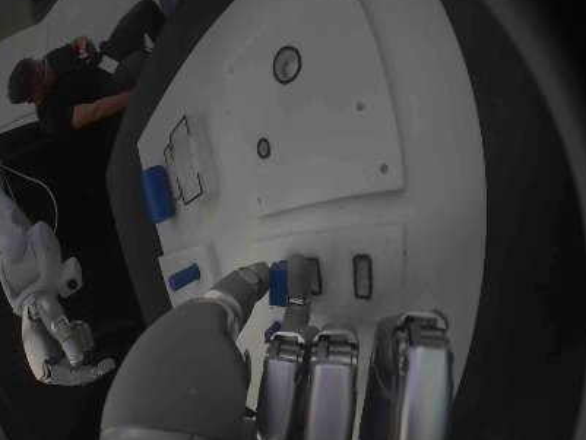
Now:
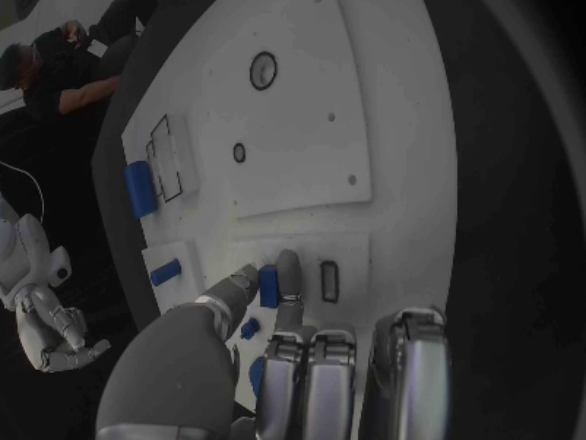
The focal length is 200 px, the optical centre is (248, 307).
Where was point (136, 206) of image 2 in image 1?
[153, 212]
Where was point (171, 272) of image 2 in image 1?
[189, 277]
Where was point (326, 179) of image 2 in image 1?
[357, 168]
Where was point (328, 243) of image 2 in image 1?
[360, 236]
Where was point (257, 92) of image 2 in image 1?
[281, 86]
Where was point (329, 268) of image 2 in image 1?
[362, 262]
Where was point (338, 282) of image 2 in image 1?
[372, 277]
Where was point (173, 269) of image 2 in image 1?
[191, 274]
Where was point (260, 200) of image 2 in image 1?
[287, 196]
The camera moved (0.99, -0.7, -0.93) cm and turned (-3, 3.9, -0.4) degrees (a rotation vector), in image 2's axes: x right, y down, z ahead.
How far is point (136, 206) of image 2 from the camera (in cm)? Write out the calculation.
In image 1: (153, 212)
Lens distortion: too large to triangulate
Depth by eye: about 23.1 cm
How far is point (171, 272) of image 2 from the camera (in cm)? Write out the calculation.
In image 1: (189, 277)
Lens distortion: small
With the camera's turn undone = (189, 277) rotated by (3, -3.9, 0.4) degrees = (173, 265)
Shift in y = 265 - 272 = -7 px, too small to triangulate
Depth by eye: about 23.3 cm
